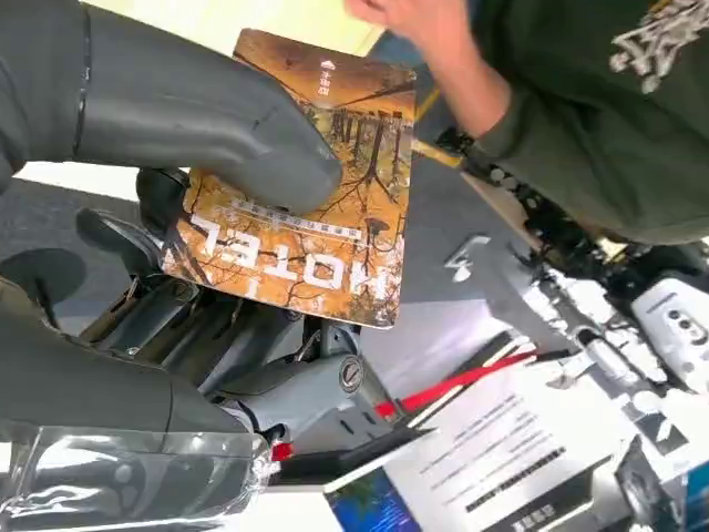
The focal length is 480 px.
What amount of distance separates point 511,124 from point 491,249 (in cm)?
283.1

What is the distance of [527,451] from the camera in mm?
5933

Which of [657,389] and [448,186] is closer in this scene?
[657,389]

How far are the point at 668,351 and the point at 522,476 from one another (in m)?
4.99

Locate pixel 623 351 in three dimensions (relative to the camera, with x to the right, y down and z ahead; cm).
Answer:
(94.3, 30.3, 174.3)

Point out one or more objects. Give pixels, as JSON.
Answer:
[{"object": "card", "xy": [320, 212]}]

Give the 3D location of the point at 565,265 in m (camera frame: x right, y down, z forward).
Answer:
(0.797, -0.002, 1.871)

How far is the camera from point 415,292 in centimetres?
352.0

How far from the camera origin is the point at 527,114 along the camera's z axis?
25.21 inches

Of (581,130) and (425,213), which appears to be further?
(425,213)

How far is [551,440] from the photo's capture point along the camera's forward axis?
230.51 inches

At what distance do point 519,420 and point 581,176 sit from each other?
6.06 metres

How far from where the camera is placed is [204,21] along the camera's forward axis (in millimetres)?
398

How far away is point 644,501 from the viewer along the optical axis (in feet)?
12.77

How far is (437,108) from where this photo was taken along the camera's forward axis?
198.9 centimetres

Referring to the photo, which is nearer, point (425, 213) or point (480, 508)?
point (425, 213)

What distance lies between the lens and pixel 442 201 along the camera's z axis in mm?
2680

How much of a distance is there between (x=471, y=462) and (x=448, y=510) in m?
0.68
